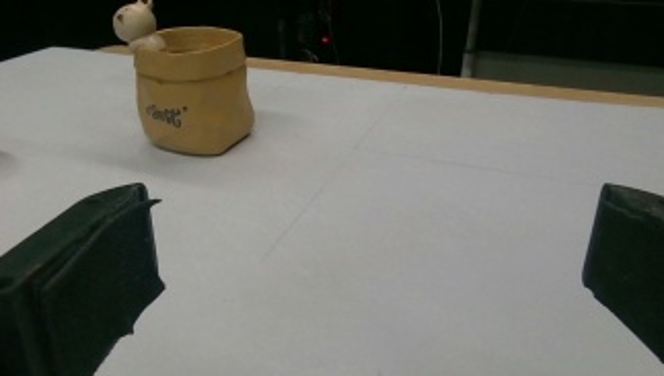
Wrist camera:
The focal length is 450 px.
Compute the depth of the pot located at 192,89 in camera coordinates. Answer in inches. Roughly 11.7 in.
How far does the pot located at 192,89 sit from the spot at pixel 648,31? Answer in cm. Roughly 163.4 cm.
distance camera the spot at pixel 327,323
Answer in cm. Roughly 19.1 cm.
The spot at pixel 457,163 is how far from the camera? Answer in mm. Roughly 308 mm.
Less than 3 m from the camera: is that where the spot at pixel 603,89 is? Yes.
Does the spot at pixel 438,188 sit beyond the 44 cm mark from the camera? No.
